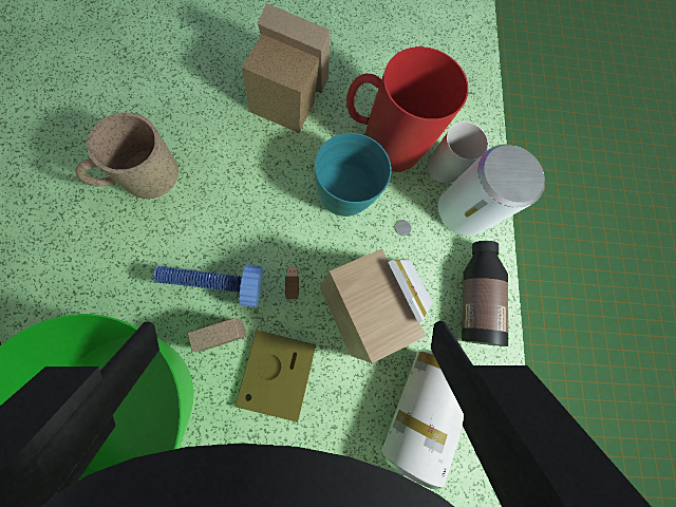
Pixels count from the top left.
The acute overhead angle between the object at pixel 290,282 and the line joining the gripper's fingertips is 90 deg.
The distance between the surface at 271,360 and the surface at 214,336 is 0.083 m.
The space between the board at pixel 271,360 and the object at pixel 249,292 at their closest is 0.027 m.
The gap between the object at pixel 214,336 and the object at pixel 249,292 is 0.016 m.
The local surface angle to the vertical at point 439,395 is 72 deg.
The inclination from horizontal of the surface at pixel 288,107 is 90 deg.
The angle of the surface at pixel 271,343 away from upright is 90 deg.
